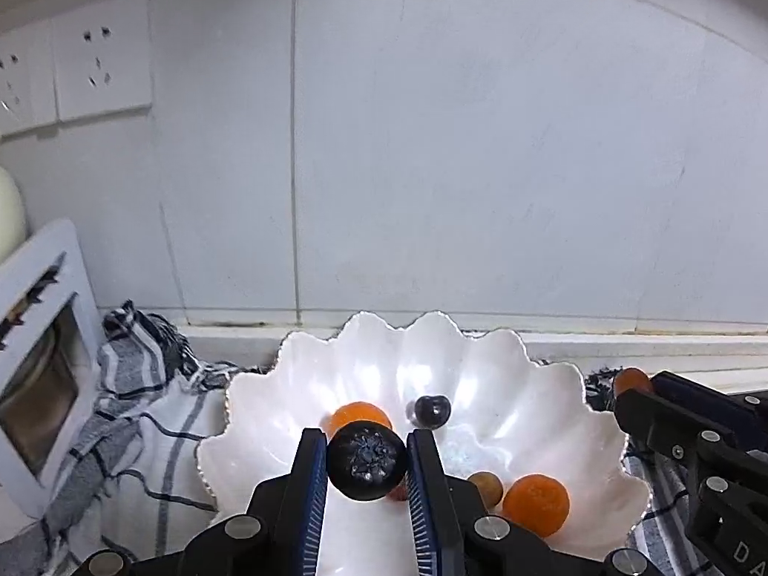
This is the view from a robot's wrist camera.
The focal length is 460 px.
Question: Is the white scalloped bowl nearer to the camera than the small dark round fruit @ (364, 456), or the other way round? Answer in a sentence.
Answer: Between the white scalloped bowl and the small dark round fruit @ (364, 456), the nearer to the camera turns out to be the small dark round fruit.

Question: the small dark round fruit @ (364, 456), width
I need it in cm. Answer in a sentence.
Answer: The small dark round fruit @ (364, 456) measures 2.1 cm across.

